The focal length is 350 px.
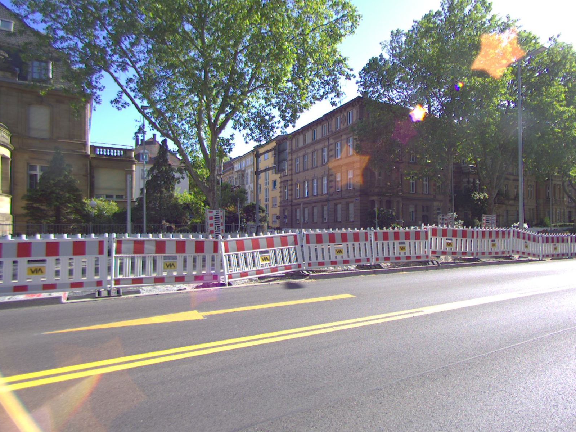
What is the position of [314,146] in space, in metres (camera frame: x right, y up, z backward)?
(3.63, 8.87, -47.20)

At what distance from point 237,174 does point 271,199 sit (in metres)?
19.3

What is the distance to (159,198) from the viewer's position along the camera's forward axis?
24.3 metres

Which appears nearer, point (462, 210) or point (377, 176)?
point (377, 176)

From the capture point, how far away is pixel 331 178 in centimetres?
4331

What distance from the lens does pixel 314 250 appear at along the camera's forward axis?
2462cm

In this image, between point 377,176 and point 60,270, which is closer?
point 60,270

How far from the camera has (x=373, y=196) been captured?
3803cm

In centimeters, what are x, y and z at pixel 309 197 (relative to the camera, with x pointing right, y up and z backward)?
(295, 245, -4844)

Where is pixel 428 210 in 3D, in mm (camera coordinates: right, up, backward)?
(18466, 643, -46030)

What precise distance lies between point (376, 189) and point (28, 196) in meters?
29.9

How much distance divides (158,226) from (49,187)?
678cm

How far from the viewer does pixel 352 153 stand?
3943cm

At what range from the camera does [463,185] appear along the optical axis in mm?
50147

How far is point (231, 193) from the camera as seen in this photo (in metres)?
31.0

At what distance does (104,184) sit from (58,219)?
7.48 metres

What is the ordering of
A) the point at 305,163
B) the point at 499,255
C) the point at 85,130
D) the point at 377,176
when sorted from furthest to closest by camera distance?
the point at 305,163 → the point at 377,176 → the point at 85,130 → the point at 499,255

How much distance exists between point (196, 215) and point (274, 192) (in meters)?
33.2

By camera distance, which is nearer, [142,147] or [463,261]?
[463,261]

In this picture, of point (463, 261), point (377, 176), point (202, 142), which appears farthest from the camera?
point (377, 176)

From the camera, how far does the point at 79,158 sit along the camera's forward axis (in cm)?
2651

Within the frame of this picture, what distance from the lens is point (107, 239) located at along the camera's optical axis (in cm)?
1999

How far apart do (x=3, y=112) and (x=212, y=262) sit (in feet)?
66.6
